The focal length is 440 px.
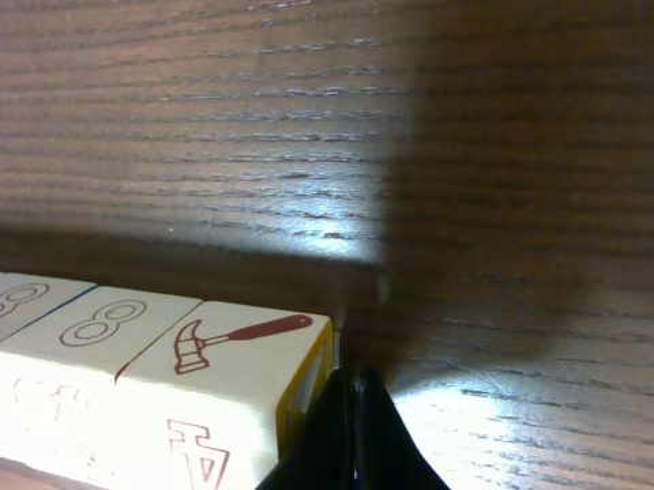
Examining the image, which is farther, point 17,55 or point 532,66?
point 17,55

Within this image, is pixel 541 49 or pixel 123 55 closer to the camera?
pixel 541 49

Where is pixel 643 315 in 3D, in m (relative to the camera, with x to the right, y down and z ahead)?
(0.055, 0.012, 0.074)

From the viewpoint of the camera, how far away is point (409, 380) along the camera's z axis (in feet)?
0.307

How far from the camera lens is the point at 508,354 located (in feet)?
0.277

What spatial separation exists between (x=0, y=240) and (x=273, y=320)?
0.256 ft

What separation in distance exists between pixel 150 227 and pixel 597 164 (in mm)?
89

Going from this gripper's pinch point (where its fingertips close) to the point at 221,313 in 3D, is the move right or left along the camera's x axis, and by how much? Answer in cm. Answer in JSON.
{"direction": "left", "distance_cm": 2.6}

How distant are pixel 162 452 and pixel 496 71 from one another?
8.7cm

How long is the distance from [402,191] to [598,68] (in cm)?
3.5

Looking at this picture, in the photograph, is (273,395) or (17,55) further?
(17,55)

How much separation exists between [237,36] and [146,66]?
0.82 inches

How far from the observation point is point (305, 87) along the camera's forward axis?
79 mm

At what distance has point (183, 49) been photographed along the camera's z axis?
83 mm

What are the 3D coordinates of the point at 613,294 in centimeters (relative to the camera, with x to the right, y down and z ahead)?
(5.0, 0.9, 7.5)

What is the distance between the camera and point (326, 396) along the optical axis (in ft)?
0.255

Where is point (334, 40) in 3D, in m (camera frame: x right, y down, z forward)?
(0.001, -0.035, 0.074)

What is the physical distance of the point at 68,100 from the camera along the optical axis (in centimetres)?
9.5

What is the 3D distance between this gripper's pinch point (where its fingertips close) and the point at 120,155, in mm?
72

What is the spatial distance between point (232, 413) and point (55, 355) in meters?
0.038

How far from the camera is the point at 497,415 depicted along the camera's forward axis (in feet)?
0.295

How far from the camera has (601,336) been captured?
0.078 metres

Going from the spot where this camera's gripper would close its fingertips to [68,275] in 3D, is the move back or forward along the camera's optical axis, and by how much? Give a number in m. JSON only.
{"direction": "forward", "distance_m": 0.019}

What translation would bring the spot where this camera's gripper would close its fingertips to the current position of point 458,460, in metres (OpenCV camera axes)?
(0.026, 0.014, 0.002)

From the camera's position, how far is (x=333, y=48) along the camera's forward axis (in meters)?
0.075
